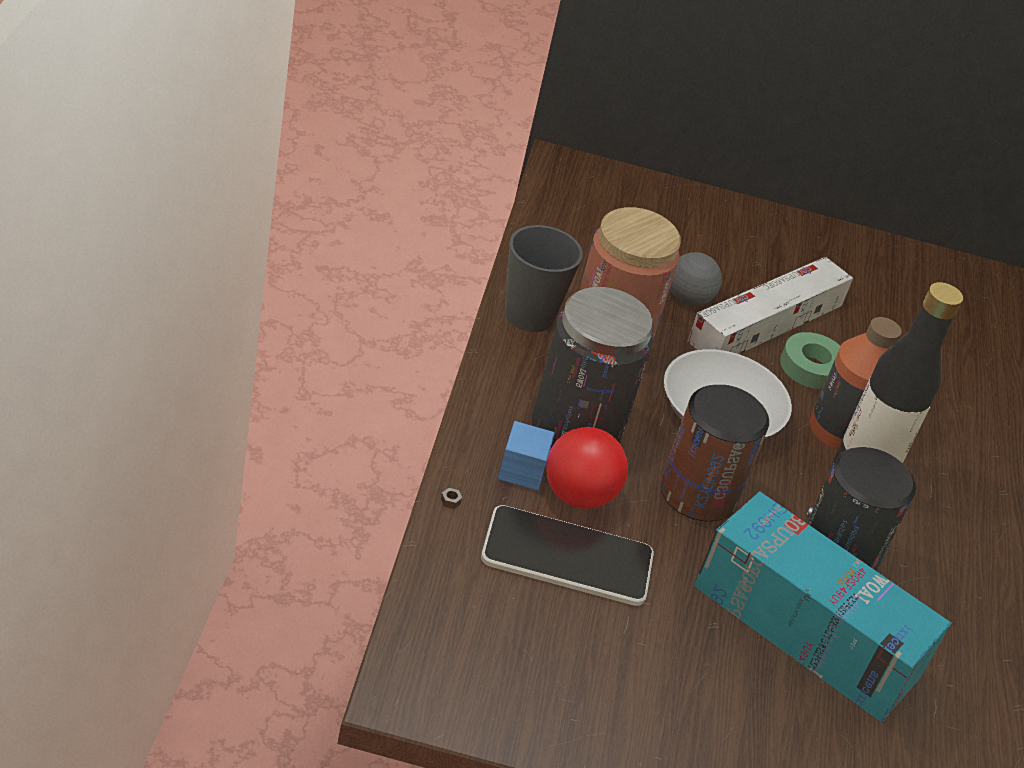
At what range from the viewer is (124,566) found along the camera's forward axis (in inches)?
69.39

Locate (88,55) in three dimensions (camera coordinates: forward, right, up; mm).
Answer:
(1198, -313, 242)

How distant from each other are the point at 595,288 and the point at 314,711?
1.066 meters

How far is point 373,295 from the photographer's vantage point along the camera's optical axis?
9.917 ft

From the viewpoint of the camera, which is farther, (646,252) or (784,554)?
(646,252)

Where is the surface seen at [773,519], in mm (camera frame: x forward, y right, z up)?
(1396, 225, -116)

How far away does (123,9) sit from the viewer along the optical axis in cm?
125.1

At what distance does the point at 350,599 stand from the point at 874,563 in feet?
3.913

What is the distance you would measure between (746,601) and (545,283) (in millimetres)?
385

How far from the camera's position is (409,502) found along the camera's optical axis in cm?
264.9

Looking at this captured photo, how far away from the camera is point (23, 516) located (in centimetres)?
134.4

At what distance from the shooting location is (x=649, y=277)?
1531 mm

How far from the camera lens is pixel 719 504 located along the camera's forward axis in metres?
1.467

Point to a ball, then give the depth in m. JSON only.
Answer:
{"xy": [587, 467], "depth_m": 1.419}

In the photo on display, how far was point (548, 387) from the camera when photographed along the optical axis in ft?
4.869

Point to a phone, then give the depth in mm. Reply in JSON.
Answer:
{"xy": [568, 555], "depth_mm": 1412}

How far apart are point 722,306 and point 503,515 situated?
376mm

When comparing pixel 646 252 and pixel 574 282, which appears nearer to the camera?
pixel 646 252

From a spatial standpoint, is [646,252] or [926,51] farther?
[926,51]
